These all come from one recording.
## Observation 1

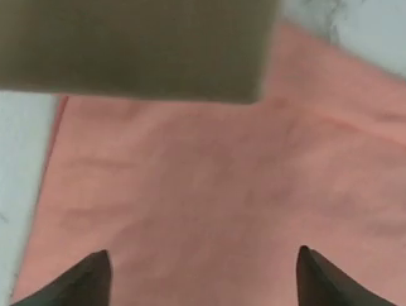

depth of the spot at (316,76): 252 millimetres
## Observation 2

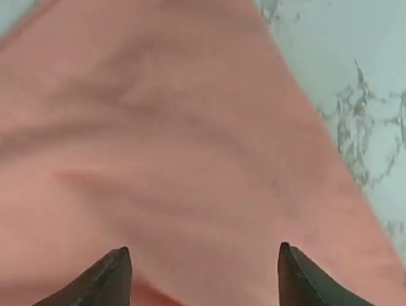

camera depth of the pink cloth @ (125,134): 235 millimetres
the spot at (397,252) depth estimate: 294 millimetres
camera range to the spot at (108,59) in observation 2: 227 millimetres
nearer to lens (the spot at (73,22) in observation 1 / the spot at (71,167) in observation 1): the spot at (73,22) in observation 1
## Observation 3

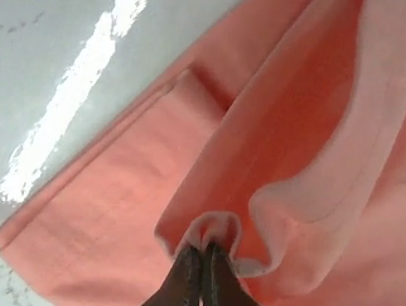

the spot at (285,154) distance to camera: 190 millimetres
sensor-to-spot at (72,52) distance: 192 millimetres
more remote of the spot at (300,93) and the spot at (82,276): the spot at (82,276)
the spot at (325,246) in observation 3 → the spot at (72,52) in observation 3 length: 120 millimetres
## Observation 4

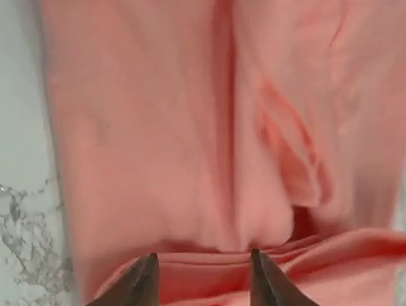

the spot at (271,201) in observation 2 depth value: 263 millimetres
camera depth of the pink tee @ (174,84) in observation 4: 250 millimetres
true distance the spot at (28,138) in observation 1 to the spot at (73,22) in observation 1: 157 millimetres
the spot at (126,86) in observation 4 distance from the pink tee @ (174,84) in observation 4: 24 millimetres
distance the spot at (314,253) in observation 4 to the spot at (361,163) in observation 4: 73 millimetres
